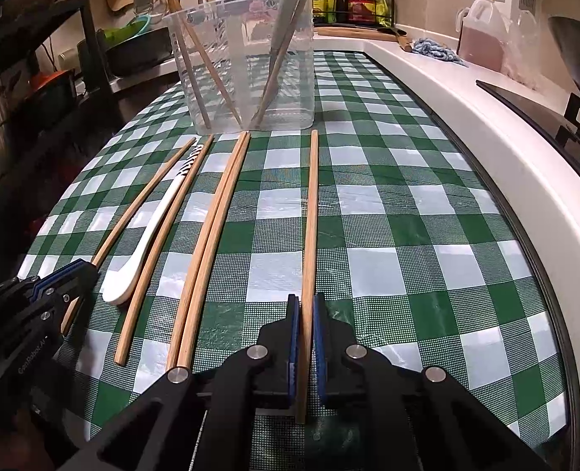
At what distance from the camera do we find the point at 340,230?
0.16 m

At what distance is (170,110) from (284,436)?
462mm

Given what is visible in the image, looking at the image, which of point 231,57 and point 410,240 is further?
point 231,57

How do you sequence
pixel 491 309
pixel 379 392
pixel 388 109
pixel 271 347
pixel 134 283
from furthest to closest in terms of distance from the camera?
pixel 388 109
pixel 134 283
pixel 491 309
pixel 271 347
pixel 379 392

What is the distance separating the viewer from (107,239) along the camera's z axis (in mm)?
174

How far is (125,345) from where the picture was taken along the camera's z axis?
114mm

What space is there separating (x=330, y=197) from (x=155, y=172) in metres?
0.18

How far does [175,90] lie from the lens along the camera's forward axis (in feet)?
1.54

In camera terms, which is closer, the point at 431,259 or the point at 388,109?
the point at 431,259

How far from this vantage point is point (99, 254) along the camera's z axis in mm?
165

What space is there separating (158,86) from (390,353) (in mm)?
885

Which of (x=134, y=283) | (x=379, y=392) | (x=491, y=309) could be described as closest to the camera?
(x=379, y=392)

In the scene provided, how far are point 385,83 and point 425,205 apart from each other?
0.33 metres

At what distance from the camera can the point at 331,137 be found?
0.792 ft

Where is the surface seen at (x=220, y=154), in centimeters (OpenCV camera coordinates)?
(-6.9, -7.8, 23.5)

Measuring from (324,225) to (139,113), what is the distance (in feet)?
1.51

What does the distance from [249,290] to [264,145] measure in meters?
0.16

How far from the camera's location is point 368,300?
129mm

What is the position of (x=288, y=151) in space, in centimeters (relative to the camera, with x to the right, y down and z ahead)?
(-0.2, -7.8, 22.9)

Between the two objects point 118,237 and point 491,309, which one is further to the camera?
point 118,237

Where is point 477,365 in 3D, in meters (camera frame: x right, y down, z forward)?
(0.097, 0.068, 0.094)

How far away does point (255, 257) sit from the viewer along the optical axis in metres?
0.15

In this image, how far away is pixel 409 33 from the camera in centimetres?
62.5
